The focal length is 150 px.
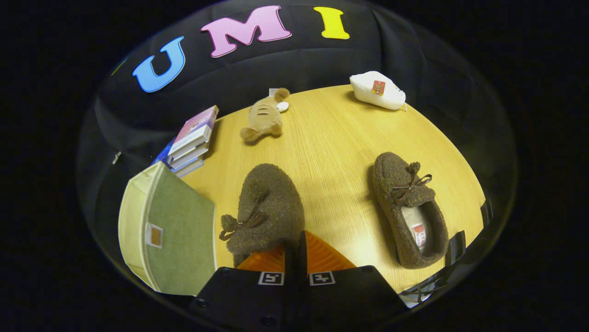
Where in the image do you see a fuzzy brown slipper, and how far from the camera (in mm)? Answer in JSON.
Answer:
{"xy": [268, 203], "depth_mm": 137}

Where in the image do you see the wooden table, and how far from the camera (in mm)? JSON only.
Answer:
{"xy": [331, 138], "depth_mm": 360}

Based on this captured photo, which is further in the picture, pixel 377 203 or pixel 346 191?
pixel 346 191

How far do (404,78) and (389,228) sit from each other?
91.8 centimetres

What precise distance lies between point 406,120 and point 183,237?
621 mm

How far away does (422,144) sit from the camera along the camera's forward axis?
0.282 meters

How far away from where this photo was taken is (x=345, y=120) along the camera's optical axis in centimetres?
39.5

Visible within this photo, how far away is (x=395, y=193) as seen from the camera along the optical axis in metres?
0.181

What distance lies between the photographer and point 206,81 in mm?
455

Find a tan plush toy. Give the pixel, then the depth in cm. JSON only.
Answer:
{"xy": [265, 117], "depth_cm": 38.2}

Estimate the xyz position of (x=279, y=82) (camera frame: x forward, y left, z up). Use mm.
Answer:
(573, 88, 470)

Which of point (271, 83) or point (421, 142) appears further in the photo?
point (271, 83)

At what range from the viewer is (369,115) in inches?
15.39

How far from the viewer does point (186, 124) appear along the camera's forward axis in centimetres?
44.8

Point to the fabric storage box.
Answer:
(175, 231)

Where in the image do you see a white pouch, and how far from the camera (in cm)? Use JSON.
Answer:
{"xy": [378, 90], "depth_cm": 32.0}

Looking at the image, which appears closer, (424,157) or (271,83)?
(424,157)

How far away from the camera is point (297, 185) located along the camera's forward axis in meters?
0.295

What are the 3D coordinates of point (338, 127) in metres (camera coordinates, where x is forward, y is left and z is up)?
(0.379, -0.107, 0.135)

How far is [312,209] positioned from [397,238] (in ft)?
0.500

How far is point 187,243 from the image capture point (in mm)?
171

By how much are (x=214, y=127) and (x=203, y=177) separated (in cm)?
33.5
